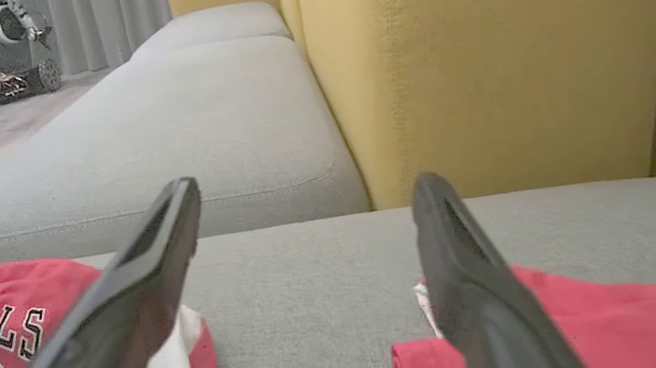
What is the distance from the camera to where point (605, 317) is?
247 millimetres

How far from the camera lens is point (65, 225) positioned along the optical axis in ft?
1.993

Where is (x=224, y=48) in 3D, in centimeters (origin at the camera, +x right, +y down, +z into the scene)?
(-27.4, -35.9, 137.1)

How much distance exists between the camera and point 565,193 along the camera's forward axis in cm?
46.8

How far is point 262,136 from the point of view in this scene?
0.714 meters

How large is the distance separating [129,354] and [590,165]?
60.3 cm

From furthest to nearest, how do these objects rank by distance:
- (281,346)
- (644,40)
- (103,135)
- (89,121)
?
(89,121), (103,135), (644,40), (281,346)

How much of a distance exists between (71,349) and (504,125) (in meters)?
0.537

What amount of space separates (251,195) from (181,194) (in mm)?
521

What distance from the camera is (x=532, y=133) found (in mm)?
562

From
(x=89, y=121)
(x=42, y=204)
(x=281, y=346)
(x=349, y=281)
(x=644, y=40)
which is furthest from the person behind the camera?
(x=89, y=121)

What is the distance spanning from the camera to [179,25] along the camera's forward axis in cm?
224.0

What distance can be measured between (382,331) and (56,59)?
147.99 inches

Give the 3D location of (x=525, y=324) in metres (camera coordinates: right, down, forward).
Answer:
(0.027, 0.019, 0.075)

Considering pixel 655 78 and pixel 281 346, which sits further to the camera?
pixel 655 78

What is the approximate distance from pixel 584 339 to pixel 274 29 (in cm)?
167.4

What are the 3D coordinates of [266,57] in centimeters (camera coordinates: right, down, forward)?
(-14.6, -30.1, 123.1)

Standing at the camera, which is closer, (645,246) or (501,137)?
(645,246)

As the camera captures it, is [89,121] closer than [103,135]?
No

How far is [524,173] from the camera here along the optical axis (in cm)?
58.1

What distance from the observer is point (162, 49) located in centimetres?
166.7

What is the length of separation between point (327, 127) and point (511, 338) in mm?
725

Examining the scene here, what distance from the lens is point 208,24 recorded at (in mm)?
2035
